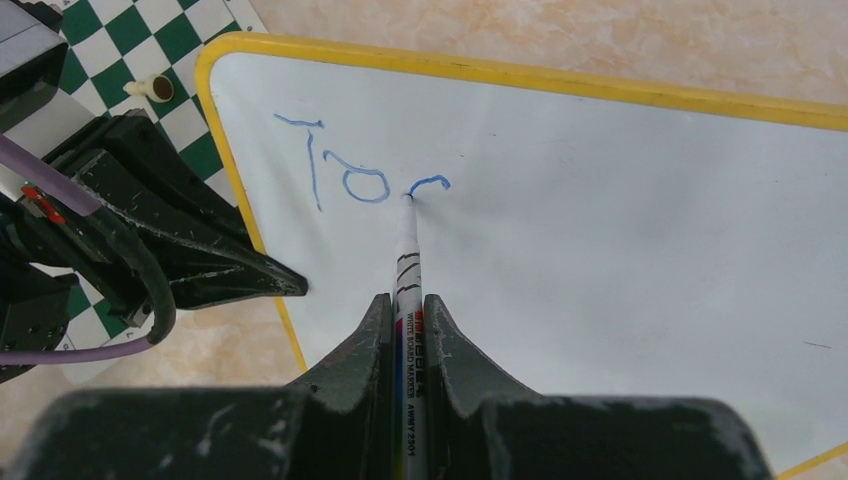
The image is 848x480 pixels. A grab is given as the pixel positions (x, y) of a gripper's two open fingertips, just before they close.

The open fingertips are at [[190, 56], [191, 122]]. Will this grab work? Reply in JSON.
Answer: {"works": false, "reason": "misses"}

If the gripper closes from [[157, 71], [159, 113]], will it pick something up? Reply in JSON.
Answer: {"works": true}

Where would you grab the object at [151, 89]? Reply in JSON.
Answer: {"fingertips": [[148, 71], [151, 116]]}

